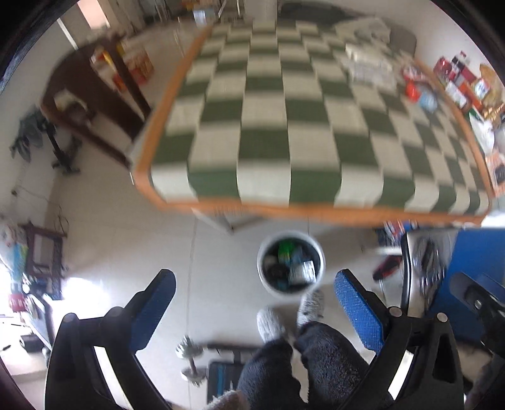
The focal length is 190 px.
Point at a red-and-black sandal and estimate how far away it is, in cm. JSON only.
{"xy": [387, 268], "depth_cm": 88.7}
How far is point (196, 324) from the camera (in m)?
0.890
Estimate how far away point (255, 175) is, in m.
0.281
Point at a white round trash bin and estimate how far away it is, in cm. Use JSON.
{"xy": [290, 292], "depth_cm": 69.3}
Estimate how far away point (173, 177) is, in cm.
29.5
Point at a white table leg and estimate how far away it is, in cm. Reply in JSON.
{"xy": [218, 222], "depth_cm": 73.3}
